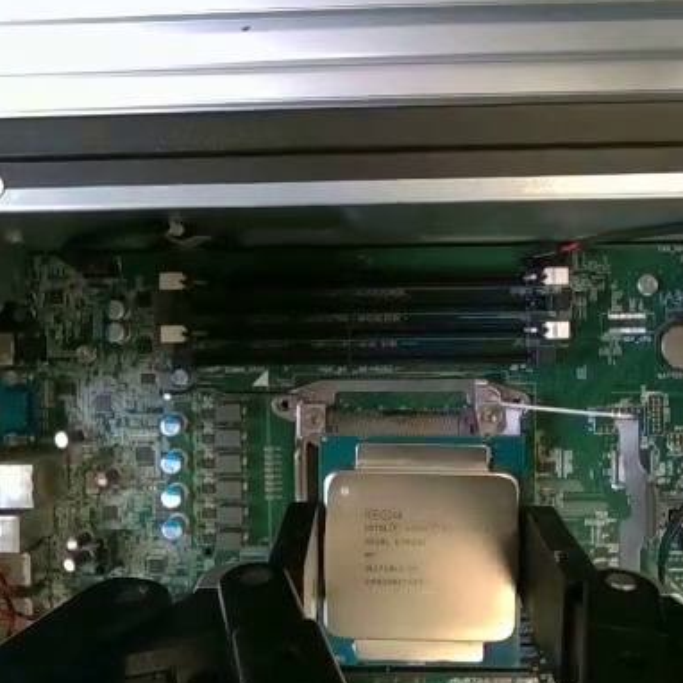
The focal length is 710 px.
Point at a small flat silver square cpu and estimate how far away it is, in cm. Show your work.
Pixel: (417, 555)
Edges: (420, 640), (423, 472)
Span in the image = √((423 − 420)² + (640 − 472)²) = 168 px
Physical span ≈ 3.2 cm
Depth = focal length × physical span / span in the image = 710 × 3.2 / 168 = 13.5 cm
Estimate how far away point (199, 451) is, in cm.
28.7
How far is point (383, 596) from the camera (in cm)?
13.5
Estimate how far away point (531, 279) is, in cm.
27.5
